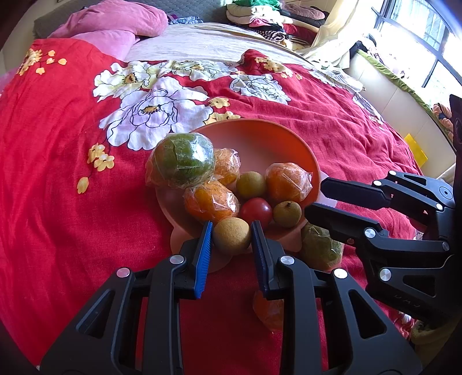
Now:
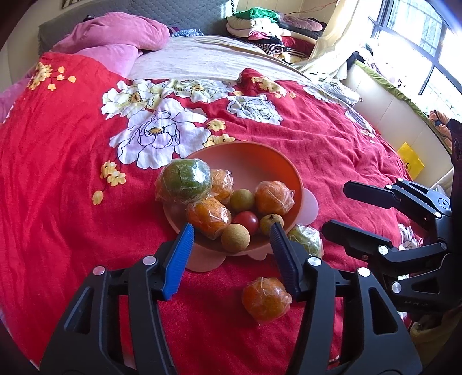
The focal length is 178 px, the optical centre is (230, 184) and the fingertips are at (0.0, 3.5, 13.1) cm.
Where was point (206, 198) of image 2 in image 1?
[209, 182]
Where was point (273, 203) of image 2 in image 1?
[289, 188]
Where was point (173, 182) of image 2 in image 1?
[166, 161]
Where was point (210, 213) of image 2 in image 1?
[214, 199]
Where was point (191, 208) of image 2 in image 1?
[190, 194]
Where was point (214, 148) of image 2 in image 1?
[216, 125]
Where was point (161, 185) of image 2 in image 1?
[152, 166]
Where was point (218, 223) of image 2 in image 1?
[224, 211]
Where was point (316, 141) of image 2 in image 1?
[328, 123]
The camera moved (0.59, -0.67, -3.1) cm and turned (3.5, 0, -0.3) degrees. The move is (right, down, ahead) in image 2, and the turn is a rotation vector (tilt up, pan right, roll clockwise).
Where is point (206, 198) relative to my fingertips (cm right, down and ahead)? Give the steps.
In image 1: (209, 182)
Lens distortion: small
Without the rotation = (209, 182) rotated by (-3.5, 0, 0.3) degrees = (209, 193)
Shift in y = 193 − 198 = -5 px, too small to triangulate
Depth ≈ 16.4 cm
Right of the camera = (x − centre x) × depth / focal length = (206 − 230) × 16.4 / 178 = -2.2 cm
Down from the camera = (y − centre y) × depth / focal length = (198 − 184) × 16.4 / 178 = 1.3 cm
From the fingertips = (right, down, depth) − fingertips = (-2.2, 1.3, 16.4) − (0.0, 3.5, 13.1) = (-2.2, -2.2, 3.3) cm
Between the fingers? no
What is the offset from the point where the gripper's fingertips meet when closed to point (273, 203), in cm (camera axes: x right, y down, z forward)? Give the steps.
In image 1: (289, 188)
Lens distortion: small
Without the rotation = (289, 188) rotated by (-3.5, 0, 0.3) degrees = (289, 199)
Shift in x = 289 − 273 = 16 px
Pixels from centre = 289 − 230 = 59 px
Depth = (focal length × move right − pixels from centre × move ahead) / shift = (178 × 0.59 − 59 × (-3.1)) / 16 = (105.02 − (-182.9)) / 16 = 287.92 / 16 = 18.0 cm
Right of the camera ≈ 4.5 cm
Down from the camera ≈ 2.0 cm
From the fingertips = (right, down, depth) − fingertips = (4.5, 2.0, 18.0) − (0.0, 3.5, 13.1) = (4.5, -1.5, 4.9) cm
Between the fingers? no
